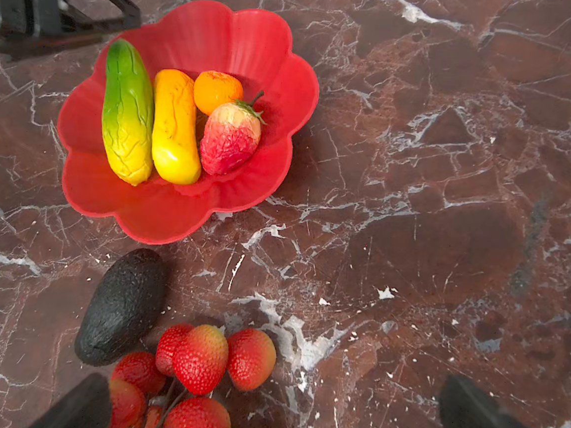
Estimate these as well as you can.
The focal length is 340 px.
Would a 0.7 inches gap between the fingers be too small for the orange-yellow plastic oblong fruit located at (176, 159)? Yes
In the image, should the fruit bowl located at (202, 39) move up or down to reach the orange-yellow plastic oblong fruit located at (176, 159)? Down
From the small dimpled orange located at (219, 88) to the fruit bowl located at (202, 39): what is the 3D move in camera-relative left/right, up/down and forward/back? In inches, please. Left: 1.1 inches, up: 2.7 inches and forward: 2.0 inches
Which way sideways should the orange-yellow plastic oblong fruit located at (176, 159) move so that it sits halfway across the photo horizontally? Right
